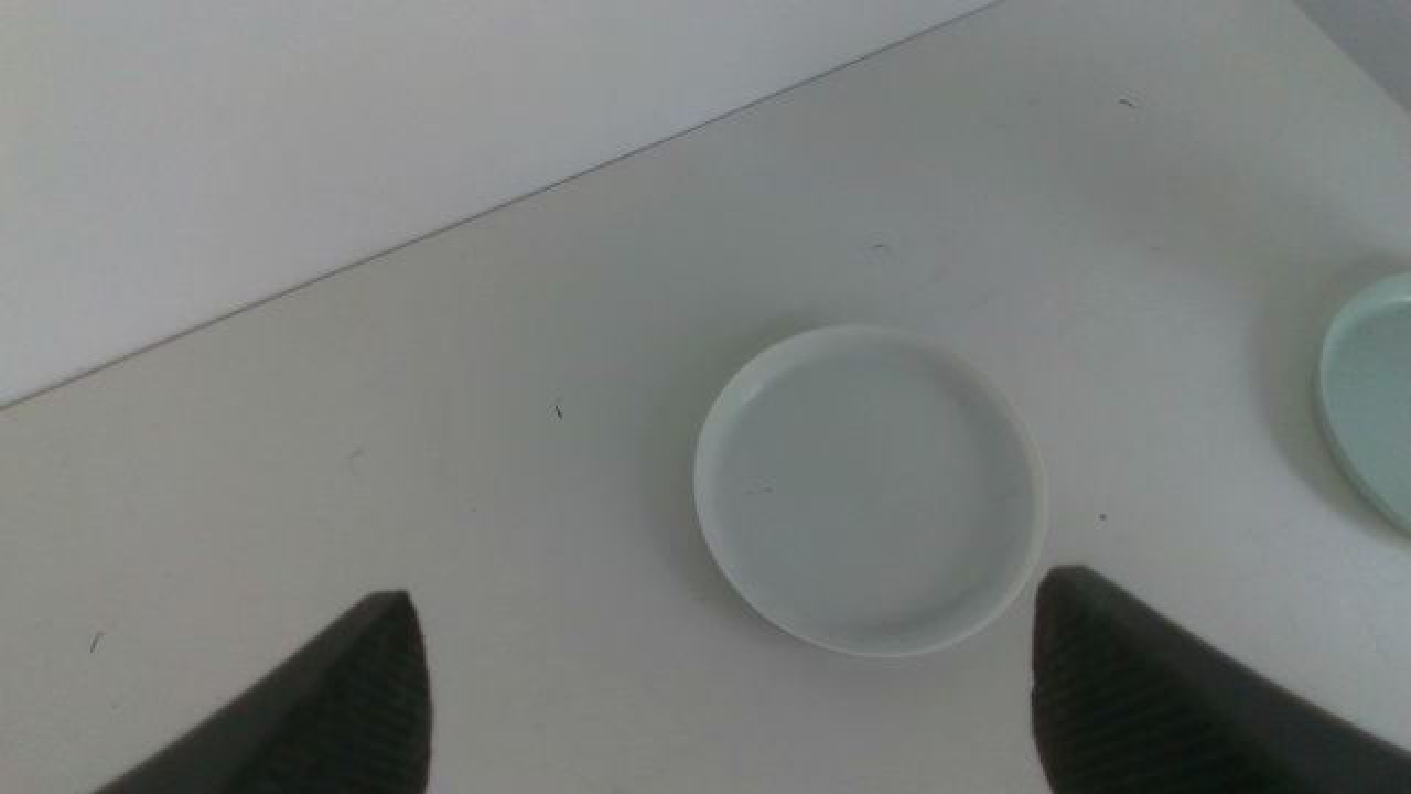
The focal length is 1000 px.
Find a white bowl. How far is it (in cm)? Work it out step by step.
Location: (869, 473)
Edges: (695, 490), (1043, 490)
Size in the image = 1043 - 695 = 348 px
Actual size ~ 19.1 cm
Depth = focal length * actual size / size in the image = 1000 * 19.1 / 348 = 54.9 cm
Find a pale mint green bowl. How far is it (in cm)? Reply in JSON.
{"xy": [1363, 365], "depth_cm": 59.8}
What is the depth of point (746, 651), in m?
0.52
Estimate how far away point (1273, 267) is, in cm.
64.3
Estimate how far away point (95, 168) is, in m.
0.48
